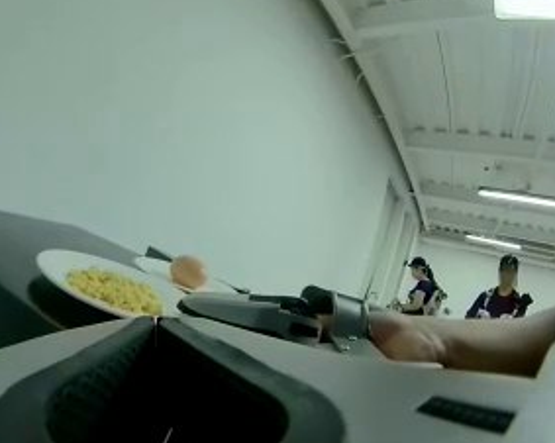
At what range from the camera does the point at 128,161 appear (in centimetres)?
84.7

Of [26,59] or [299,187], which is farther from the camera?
[299,187]

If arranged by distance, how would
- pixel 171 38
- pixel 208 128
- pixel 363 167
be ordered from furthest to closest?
pixel 363 167
pixel 208 128
pixel 171 38

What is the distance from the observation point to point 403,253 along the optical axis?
16.811ft

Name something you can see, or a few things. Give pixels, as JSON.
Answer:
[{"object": "noodle plate", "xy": [100, 289]}]

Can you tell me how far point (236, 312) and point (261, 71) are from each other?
4.411 ft

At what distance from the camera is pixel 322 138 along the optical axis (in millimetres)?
1958

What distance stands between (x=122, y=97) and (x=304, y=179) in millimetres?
1257

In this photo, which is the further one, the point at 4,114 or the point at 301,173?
the point at 301,173

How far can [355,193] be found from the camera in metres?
2.67

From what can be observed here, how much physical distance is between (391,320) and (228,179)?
3.625ft

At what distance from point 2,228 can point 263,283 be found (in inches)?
60.18

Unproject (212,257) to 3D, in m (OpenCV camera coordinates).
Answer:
(-0.276, 0.165, 1.308)

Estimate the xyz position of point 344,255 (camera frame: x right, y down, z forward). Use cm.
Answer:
(58.2, 29.9, 277.1)

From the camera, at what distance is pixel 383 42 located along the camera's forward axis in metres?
2.10

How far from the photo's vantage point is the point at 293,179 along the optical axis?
1737mm

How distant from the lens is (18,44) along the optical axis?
0.47 metres

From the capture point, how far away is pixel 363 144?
8.662ft
